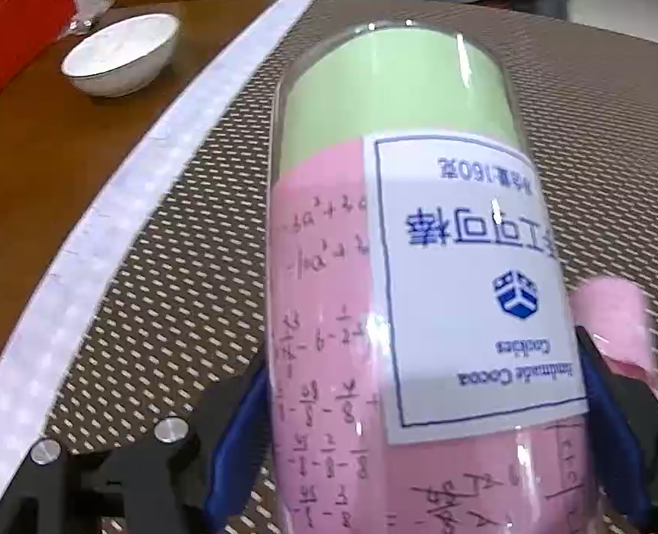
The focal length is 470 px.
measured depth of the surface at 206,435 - 8.2 centimetres
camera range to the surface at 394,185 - 7.9 centimetres
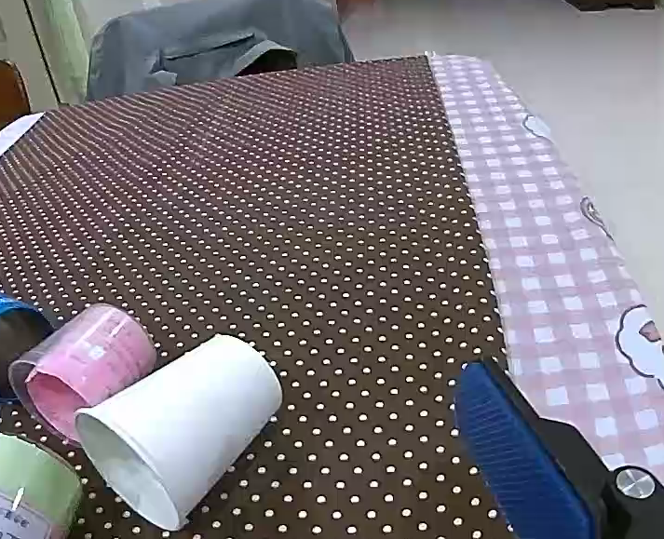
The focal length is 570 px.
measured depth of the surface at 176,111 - 71.3 centimetres
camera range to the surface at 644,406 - 27.4 centimetres
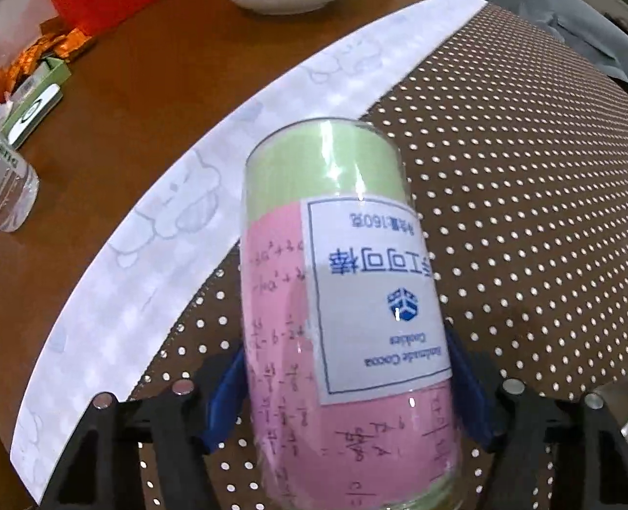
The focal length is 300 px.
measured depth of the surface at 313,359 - 7.0 centimetres
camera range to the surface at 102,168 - 17.9 centimetres
